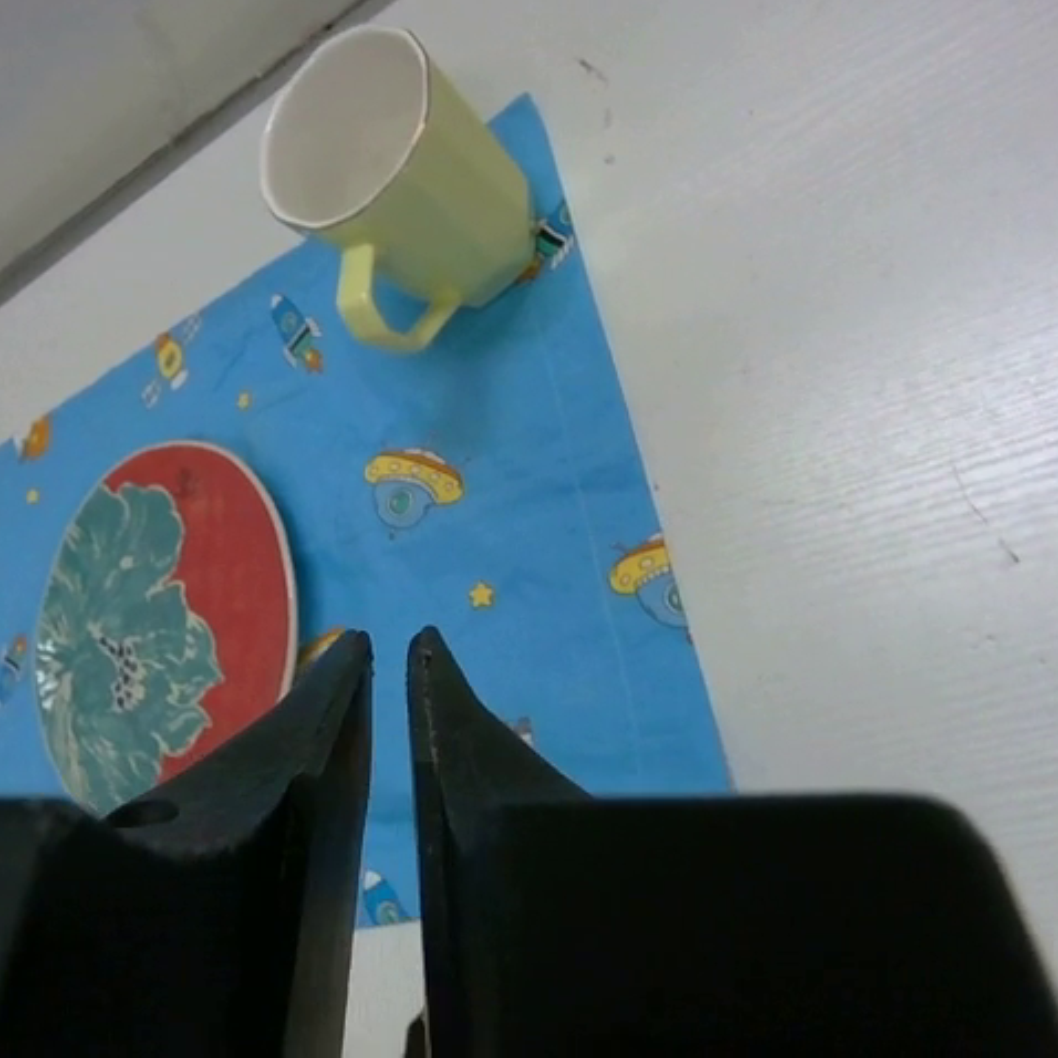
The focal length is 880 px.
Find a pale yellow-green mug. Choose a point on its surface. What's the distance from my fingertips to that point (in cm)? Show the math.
Where the fingertips would meet: pixel (389, 646), depth ≈ 14.9 cm
Pale yellow-green mug: pixel (355, 160), depth ≈ 36.6 cm
Forward = object depth - fingertip depth = 36.6 - 14.9 = 21.7 cm
Right of the fingertips ≈ -2.2 cm
Down from the fingertips ≈ -17.6 cm
Straight-line distance = sqrt(forward^2 + right^2 + down^2) = sqrt(21.7^2 + (-2.2)^2 + (-17.6)^2) = 28.0 cm
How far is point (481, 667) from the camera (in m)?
0.376
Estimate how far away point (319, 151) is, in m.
0.358
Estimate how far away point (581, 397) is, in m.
0.373
